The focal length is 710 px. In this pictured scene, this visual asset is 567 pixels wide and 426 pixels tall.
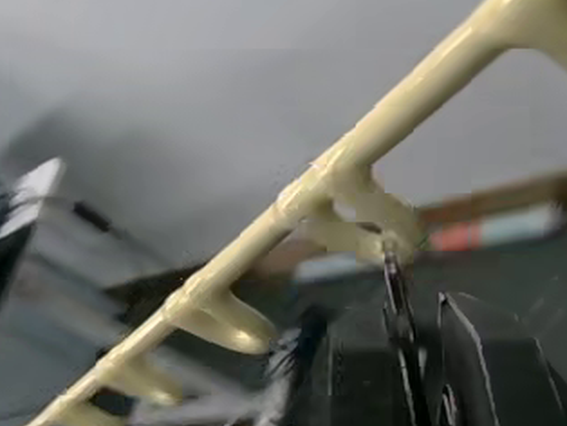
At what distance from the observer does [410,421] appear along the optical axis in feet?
0.226

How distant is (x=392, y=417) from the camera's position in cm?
6.7

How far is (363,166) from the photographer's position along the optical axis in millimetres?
93

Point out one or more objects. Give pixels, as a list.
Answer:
- clip [401,291]

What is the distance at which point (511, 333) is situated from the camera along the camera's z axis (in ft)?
0.260
